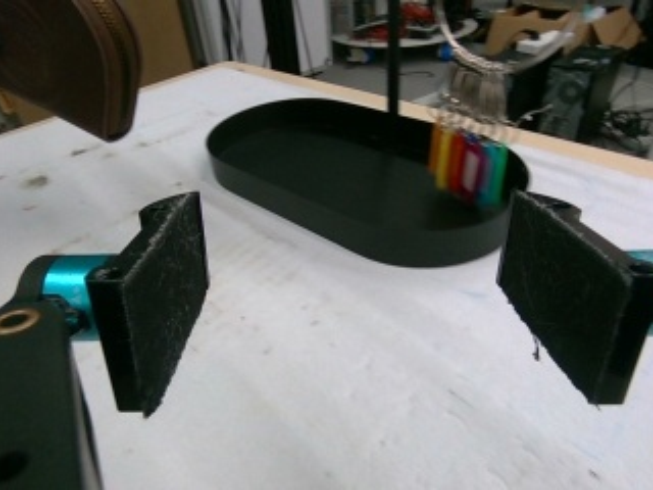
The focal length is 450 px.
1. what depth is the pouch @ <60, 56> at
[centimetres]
about 22.6 cm
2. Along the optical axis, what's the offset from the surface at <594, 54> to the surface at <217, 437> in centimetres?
about -139.5 cm
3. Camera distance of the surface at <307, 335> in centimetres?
about 25.3 cm
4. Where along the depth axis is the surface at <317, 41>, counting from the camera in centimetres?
about 249.6 cm
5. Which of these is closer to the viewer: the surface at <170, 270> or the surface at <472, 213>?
the surface at <170, 270>
